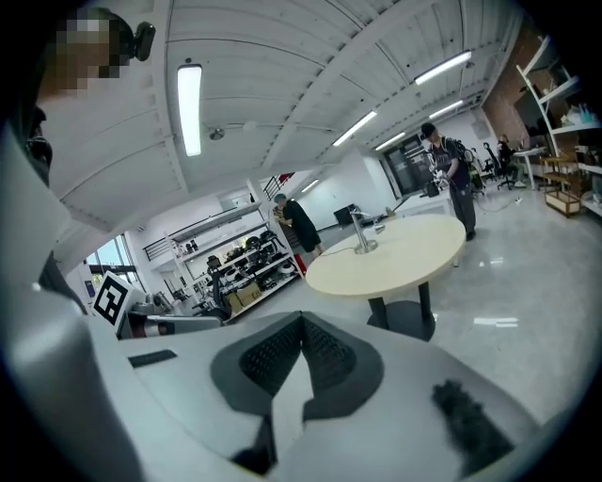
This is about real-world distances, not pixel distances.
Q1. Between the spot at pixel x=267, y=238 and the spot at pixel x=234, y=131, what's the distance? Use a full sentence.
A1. Taking depth into account, the spot at pixel x=267, y=238 and the spot at pixel x=234, y=131 are 2.06 m apart.

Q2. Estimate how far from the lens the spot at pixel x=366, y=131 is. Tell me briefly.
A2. The spot at pixel x=366, y=131 sits 3.64 m from the camera.

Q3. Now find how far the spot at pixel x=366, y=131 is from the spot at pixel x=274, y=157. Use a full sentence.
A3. The actual distance between the spot at pixel x=274, y=157 and the spot at pixel x=366, y=131 is close to 3.19 m.

